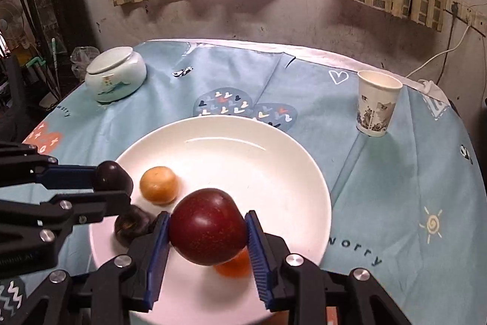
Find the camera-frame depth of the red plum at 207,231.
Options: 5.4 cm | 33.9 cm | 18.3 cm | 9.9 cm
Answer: 9.9 cm
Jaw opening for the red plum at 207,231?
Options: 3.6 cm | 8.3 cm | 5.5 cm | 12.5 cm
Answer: 3.6 cm
